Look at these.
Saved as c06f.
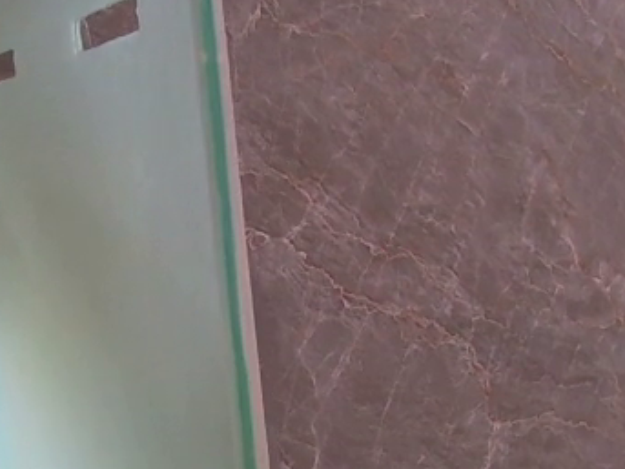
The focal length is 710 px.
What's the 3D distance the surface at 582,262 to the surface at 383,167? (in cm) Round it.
It's about 11 centimeters.
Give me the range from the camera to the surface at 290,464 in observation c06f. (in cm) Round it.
Approximately 22 centimeters.
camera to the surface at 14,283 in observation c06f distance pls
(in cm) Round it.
It's 16 centimeters away.
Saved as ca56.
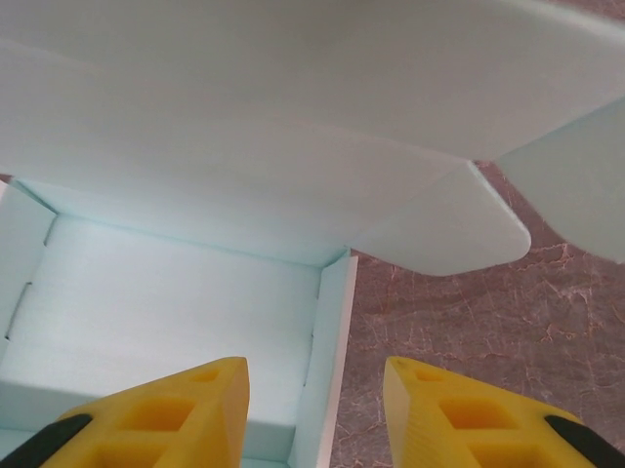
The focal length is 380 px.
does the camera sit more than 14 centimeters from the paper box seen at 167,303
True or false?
True
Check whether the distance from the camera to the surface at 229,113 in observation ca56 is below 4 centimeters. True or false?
False
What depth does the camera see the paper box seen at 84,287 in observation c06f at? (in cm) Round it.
That's 15 centimeters.
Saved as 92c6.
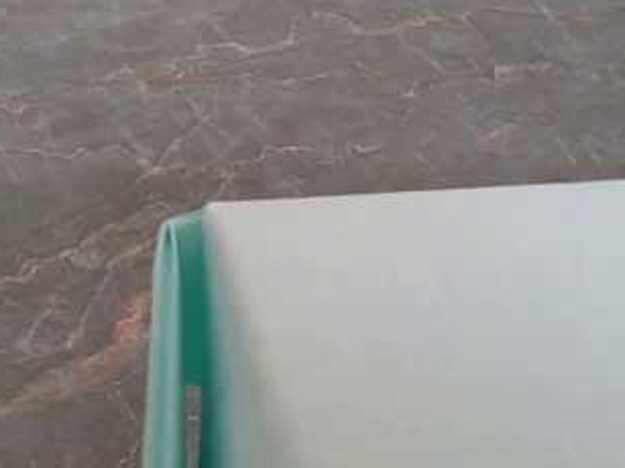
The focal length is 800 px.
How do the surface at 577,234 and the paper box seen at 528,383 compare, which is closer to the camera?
The paper box seen at 528,383 is nearer.
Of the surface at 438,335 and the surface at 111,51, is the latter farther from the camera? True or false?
True
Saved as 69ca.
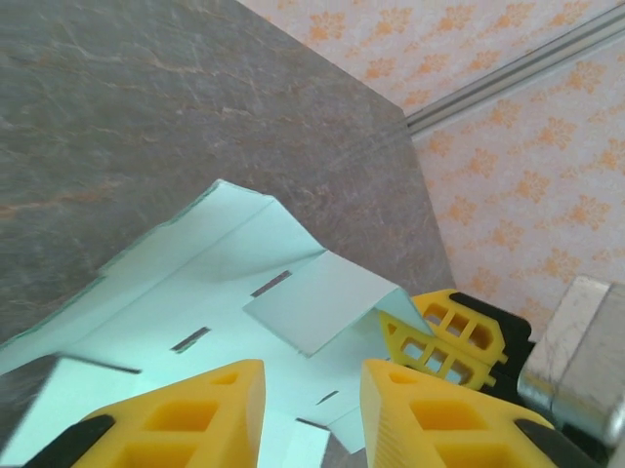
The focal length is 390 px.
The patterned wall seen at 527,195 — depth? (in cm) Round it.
I'd estimate 66 centimeters.
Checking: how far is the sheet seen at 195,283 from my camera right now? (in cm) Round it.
Roughly 15 centimeters.
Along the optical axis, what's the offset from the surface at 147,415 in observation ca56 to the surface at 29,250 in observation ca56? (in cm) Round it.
Close to 11 centimeters.
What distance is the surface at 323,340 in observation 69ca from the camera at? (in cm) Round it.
About 12 centimeters from the camera.
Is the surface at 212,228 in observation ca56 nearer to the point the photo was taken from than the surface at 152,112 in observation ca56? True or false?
False
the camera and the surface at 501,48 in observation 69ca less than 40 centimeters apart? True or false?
False
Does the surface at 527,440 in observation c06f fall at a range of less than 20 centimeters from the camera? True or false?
False
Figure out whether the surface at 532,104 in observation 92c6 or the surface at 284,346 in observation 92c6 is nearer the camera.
The nearer one is the surface at 284,346 in observation 92c6.
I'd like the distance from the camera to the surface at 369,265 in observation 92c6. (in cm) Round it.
It's about 10 centimeters away.
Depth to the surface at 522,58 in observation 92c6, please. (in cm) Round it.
About 39 centimeters from the camera.
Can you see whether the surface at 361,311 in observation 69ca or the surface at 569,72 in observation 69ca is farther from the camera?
It would be the surface at 569,72 in observation 69ca.
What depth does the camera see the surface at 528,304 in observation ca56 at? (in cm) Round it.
Around 24 centimeters.
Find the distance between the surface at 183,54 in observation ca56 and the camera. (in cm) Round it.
It's about 6 centimeters away.
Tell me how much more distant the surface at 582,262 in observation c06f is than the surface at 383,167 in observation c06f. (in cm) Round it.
It's 6 centimeters deeper.
